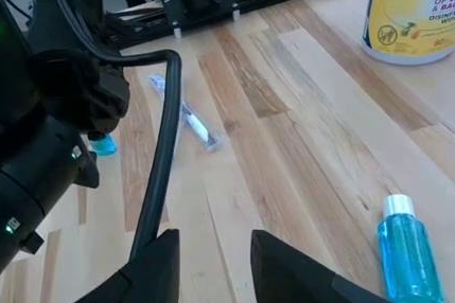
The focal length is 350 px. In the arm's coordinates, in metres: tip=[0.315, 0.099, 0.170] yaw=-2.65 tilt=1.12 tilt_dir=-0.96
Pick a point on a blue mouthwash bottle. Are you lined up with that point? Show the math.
Blue mouthwash bottle: pixel (412, 279)
Going straight down, the gripper lands: below the image
Gap right in the image ≈ 0.120 m
Gap up in the image ≈ 0.058 m
Image right, in the arm's axes = (cos(yaw), sin(yaw)) = (cos(-2.65), sin(-2.65)) = (-0.882, -0.472)
Image up, in the arm's axes = (-sin(yaw), cos(yaw)) = (0.472, -0.882)
Move = gap right · image right + gap up · image up = 0.120 · (-0.882, -0.472) + 0.058 · (0.472, -0.882) = (-0.078, -0.108) m
Goal = tip + move = (0.315, 0.099) + (-0.078, -0.108) = (0.237, -0.009) m
Length of the move = √((-0.078)² + (-0.108)²) = 0.133 m
Lined up (within 0.02 m)? 0.133 ≥ 0.02, so no
